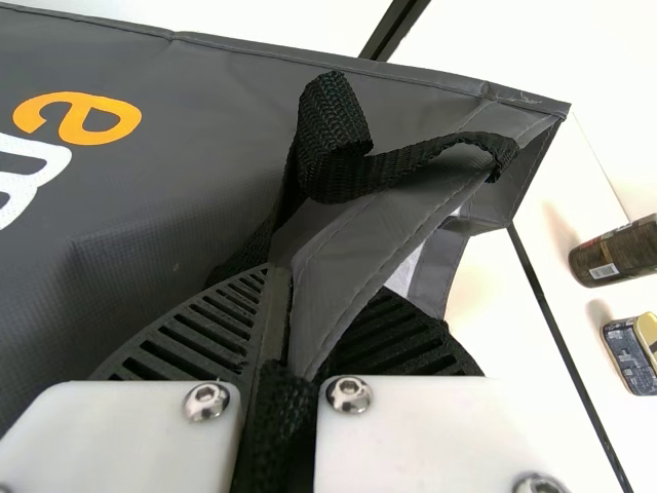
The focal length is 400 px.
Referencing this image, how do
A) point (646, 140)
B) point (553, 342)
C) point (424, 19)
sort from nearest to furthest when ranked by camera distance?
point (424, 19)
point (553, 342)
point (646, 140)

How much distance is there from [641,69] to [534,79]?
0.207 m

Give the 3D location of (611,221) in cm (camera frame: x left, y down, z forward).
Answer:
(-45.4, -3.0, 63.6)

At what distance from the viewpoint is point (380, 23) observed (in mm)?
386

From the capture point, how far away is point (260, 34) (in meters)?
0.357

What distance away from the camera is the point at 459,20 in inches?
16.26

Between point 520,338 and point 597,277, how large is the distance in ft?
0.527

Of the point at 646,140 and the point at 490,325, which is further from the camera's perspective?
the point at 646,140

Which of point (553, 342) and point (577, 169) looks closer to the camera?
point (553, 342)

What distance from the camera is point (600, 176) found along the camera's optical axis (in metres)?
0.672

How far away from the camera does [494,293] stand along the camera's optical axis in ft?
1.515

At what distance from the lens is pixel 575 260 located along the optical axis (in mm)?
537

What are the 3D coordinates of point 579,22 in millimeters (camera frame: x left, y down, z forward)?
(-302, -262, 477)

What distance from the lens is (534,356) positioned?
453 mm

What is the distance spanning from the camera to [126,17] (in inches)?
11.98

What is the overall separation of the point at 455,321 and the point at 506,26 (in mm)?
333

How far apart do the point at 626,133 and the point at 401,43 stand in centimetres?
47.5

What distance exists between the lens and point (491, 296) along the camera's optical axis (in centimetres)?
45.7

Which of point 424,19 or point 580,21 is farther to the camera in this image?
point 580,21

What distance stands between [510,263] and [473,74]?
0.247m

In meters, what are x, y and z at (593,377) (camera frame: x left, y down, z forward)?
(-0.323, 0.167, 0.483)

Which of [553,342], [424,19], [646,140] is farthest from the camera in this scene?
[646,140]

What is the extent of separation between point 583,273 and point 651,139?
28.3 centimetres
